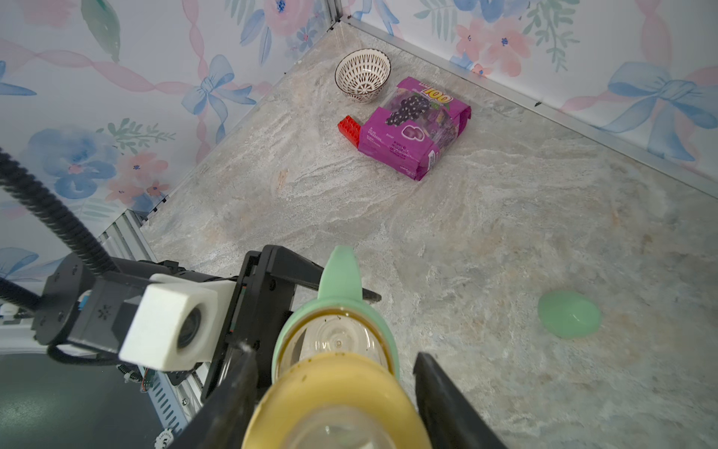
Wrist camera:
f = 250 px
Prompt: Does the gap between the lens and point (210,57) exceed 100 cm?
Response: No.

Prompt: From this vantage point, how far off is point (456,281) in centimeters? Digits only.
Response: 41

Prompt: Is point (121,394) more than 30 cm from where the picture was taken?
Response: Yes.

Prompt: How far is point (535,103) to point (456,281) in centimeters? Digits only.
Response: 36

Prompt: What distance separates point (634,198) from the camera in centimeters? Digits only.
Response: 39

Prompt: Guess how far point (66,128) is from the lens. Answer in centimeters. Digits only.
Response: 46

Prompt: Guess how far point (535,103) is from the lens. Answer in centimeters. Digits only.
Response: 48

